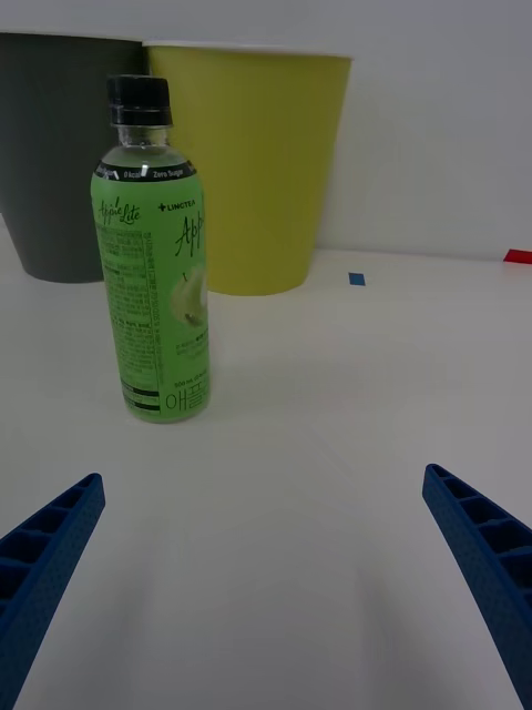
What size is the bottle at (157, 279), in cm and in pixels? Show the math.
Actual size ~ 20.1 cm
Endpoints: (132, 76), (175, 419)
Size in pixels = sqrt((175 - 132)**2 + (419 - 76)**2) = 346 px
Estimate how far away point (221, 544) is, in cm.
23.0
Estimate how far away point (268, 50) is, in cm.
34.4
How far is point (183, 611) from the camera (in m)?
0.200
